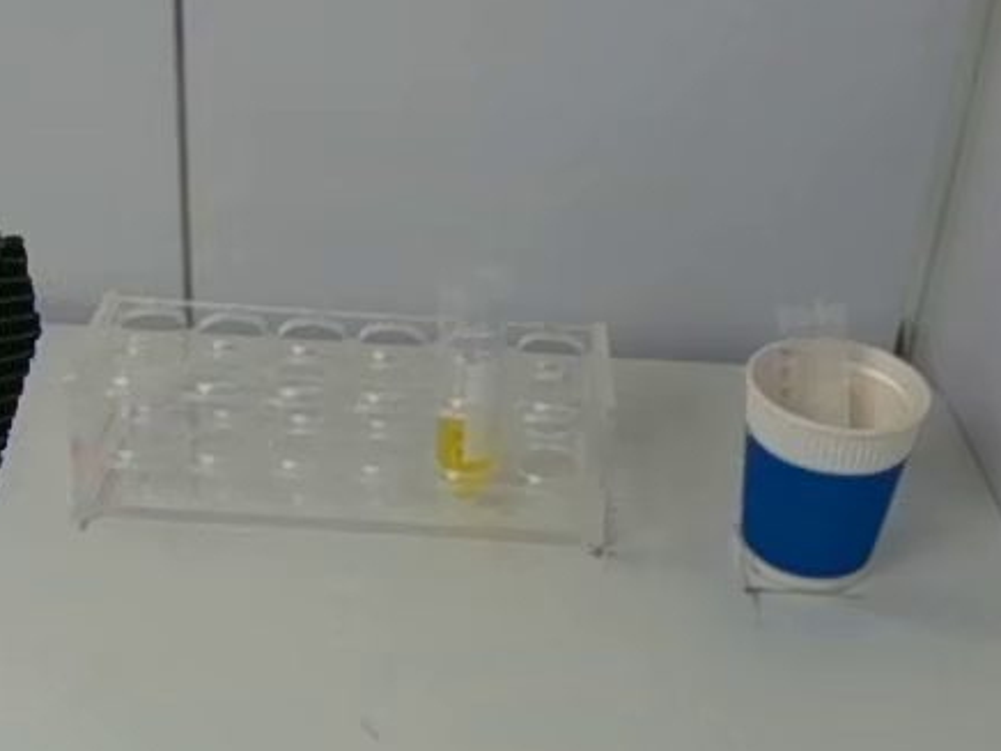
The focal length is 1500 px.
The blue cup at [832, 391] is approximately 64 mm in width.
From one end to the other, the blue cup at [832, 391] is roughly 108 mm.
The depth at the blue cup at [832, 391] is 640 mm.
